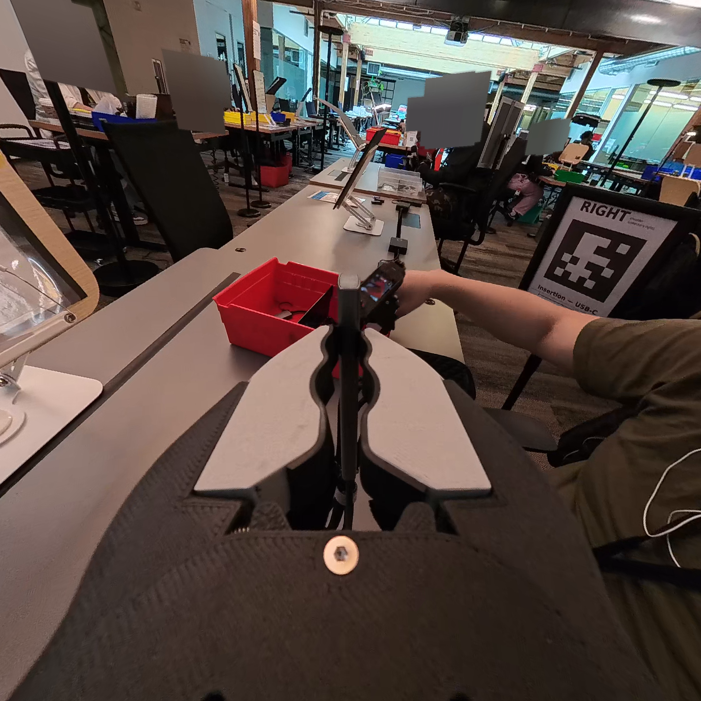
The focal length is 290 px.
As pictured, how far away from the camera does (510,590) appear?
0.150ft

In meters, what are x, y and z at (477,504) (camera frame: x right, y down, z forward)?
(0.026, 0.032, 0.062)

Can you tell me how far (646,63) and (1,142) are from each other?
835.1 cm

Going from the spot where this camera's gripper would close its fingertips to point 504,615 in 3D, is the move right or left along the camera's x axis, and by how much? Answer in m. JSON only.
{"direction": "right", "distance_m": 0.023}

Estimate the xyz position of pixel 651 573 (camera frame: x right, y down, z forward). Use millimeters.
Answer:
(289, 213, 282)

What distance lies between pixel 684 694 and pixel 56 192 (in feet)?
10.031

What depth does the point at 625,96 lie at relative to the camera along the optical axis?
196.36 inches

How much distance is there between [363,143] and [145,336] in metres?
2.203

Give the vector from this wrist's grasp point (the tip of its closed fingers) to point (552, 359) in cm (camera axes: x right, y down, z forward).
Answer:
(34.1, 2.5, 35.1)

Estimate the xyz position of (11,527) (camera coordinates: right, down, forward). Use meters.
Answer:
(-0.351, 0.184, 0.305)

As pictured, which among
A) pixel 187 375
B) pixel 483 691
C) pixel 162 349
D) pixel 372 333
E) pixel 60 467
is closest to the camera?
pixel 483 691

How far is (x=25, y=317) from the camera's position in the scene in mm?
327

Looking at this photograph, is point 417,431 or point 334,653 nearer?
point 334,653

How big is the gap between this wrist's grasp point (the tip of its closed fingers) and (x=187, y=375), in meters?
0.447

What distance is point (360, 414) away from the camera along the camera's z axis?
0.477 m

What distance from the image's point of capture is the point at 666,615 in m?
0.270

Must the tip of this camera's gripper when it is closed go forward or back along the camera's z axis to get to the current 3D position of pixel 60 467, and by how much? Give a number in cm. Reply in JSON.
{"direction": "forward", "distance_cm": 21.2}

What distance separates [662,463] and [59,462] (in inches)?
27.05

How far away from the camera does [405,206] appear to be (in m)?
1.611

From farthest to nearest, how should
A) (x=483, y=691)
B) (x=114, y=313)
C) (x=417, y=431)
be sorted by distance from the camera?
1. (x=114, y=313)
2. (x=417, y=431)
3. (x=483, y=691)

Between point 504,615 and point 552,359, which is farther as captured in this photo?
point 552,359

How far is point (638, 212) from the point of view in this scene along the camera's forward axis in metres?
0.600

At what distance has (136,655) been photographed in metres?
0.040

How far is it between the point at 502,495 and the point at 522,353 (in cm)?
214.7

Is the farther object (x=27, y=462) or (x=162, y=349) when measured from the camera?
(x=162, y=349)

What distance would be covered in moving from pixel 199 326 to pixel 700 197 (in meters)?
2.536

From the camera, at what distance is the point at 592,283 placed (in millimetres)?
710
